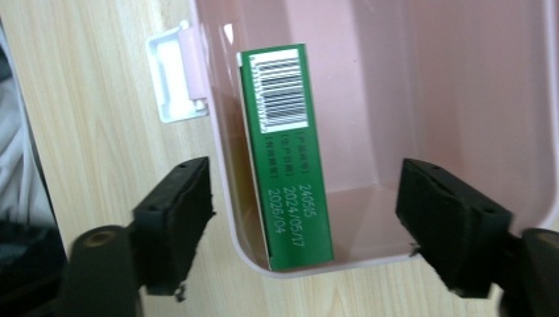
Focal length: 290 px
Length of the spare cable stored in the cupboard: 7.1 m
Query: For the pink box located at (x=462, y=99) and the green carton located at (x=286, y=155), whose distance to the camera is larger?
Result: The pink box
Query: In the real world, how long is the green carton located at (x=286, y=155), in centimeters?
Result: 9.6 centimetres
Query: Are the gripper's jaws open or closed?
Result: They are open.
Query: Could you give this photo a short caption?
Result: A robot gripper hovers over a pink plastic bin with a slim green box inside.
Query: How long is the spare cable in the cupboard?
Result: 7.1 m
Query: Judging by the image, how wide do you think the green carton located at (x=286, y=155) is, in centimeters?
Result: 2.8 centimetres
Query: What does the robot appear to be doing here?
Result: It seems to be picking up a green box from a pink bin or placing it there.
